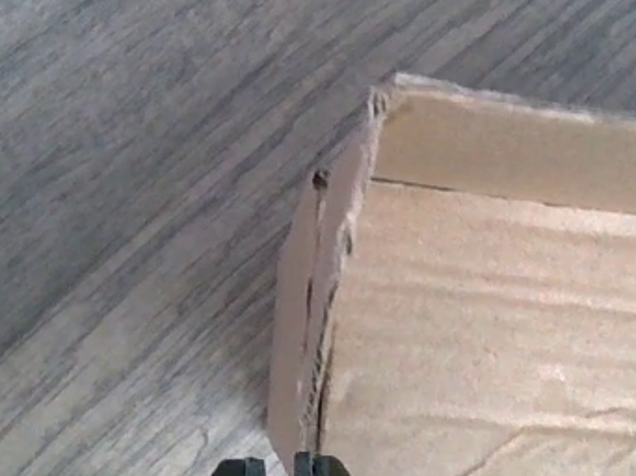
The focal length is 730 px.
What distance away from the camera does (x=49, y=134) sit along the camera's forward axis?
0.672 ft

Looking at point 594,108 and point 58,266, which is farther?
point 594,108

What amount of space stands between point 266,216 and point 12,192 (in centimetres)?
7.2

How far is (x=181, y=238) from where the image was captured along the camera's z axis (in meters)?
0.204

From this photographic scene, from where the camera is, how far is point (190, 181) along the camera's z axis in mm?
207

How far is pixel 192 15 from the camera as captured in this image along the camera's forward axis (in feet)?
0.704

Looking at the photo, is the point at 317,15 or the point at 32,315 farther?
the point at 317,15

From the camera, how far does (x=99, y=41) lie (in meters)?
0.210

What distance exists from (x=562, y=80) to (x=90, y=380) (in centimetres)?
16.3

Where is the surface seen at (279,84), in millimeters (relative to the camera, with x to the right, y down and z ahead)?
(-11, -45, 214)

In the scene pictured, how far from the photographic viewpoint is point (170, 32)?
0.213m

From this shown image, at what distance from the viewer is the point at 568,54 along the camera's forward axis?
8.84 inches

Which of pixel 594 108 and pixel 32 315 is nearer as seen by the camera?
pixel 32 315

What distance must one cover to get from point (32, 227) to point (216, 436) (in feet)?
0.254

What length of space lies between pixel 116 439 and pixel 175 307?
3.9 centimetres

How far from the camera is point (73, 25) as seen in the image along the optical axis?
211 millimetres

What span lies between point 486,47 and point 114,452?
159 millimetres

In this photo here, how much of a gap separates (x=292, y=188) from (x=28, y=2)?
9.6 centimetres

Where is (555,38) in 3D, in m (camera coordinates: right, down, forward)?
(0.072, -0.061, 0.225)

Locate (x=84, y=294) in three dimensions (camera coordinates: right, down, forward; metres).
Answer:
(-0.065, 0.016, 0.199)

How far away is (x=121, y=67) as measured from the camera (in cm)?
21.0
